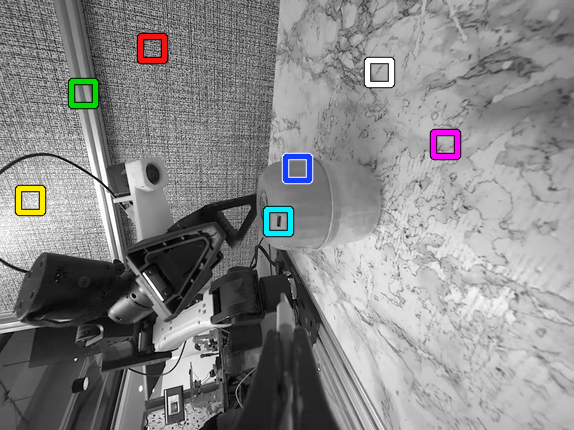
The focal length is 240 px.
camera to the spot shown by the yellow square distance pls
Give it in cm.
55.1
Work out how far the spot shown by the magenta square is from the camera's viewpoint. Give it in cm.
18.1
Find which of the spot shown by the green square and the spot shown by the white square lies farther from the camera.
spot shown by the green square
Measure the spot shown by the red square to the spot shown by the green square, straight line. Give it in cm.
16.5
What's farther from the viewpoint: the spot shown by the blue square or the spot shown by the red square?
spot shown by the red square
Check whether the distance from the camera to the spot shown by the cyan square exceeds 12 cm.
yes
